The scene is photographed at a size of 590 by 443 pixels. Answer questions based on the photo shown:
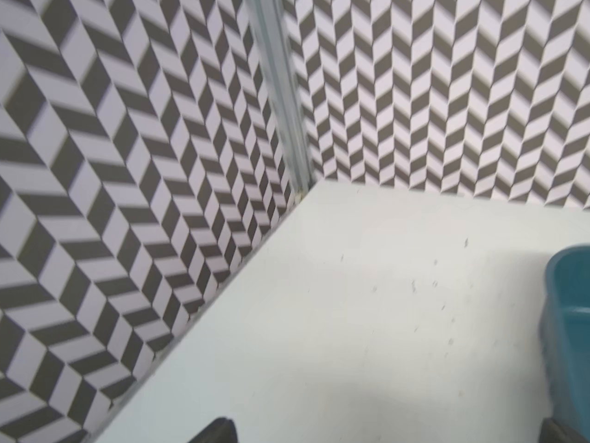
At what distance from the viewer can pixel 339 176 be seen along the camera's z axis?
1.819ft

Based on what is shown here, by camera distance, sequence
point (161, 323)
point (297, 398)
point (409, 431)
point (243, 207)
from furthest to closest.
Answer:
point (243, 207) → point (161, 323) → point (297, 398) → point (409, 431)

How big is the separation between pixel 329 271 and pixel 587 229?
342mm

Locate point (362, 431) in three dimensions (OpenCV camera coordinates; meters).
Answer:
(0.049, 0.148, 0.215)

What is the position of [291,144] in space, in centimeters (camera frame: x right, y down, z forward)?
(0.2, -11.4, 54.2)

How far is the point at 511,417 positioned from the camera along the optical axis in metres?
0.185

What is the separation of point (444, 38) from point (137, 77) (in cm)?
34.7

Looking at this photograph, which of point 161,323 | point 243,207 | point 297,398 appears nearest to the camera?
point 297,398

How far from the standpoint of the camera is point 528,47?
340mm

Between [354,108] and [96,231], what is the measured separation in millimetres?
357

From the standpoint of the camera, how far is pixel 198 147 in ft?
1.336

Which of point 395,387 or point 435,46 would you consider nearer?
point 395,387

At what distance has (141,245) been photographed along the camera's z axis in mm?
360

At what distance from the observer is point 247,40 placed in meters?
0.460

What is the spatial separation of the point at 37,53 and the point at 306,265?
0.863 ft

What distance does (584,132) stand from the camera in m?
0.336

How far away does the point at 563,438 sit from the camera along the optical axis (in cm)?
6.1

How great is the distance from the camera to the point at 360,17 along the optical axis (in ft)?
1.442

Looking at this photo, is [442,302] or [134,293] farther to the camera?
[134,293]

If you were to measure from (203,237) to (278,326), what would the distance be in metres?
0.159

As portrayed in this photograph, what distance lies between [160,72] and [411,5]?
302 millimetres

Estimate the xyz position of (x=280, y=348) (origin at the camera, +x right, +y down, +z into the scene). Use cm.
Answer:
(-1.2, 11.5, 29.8)

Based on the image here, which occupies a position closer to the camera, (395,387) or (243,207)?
(395,387)
